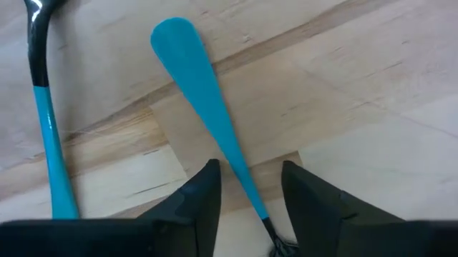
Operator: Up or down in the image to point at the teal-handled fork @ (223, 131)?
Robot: up
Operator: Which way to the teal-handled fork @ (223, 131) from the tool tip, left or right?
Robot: left
